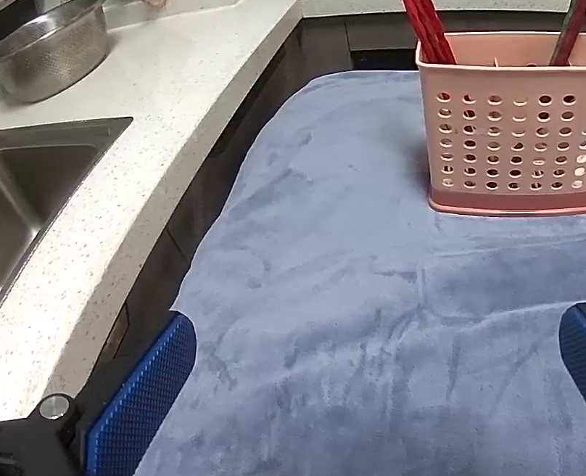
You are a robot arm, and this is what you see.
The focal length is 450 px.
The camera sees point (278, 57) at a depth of 0.685 metres.
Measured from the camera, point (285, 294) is 0.363 metres away.
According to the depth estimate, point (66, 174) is 0.490 metres from the camera.
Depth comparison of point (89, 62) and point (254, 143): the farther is point (89, 62).
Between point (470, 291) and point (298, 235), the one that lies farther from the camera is point (298, 235).
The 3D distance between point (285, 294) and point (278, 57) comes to 0.467 metres.
